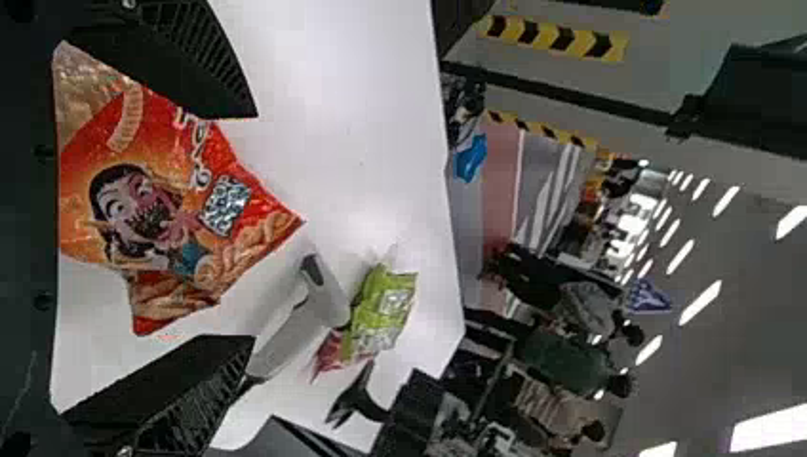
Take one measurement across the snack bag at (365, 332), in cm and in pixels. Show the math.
Actual size: about 18.4 cm
Opposite edges: (343, 367), (403, 274)
Size in pixels = sqrt((403 - 343)^2 + (367 - 274)^2) = 111 px
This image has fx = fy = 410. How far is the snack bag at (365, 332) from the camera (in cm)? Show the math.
Depth = focal length * actual size / size in pixels = 410 * 18.4 / 111 = 68.0 cm
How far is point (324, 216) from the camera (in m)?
0.534
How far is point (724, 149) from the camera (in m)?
2.099
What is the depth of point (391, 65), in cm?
52.9
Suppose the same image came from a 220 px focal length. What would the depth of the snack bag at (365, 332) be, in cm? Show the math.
Depth = focal length * actual size / size in pixels = 220 * 18.4 / 111 = 36.5 cm
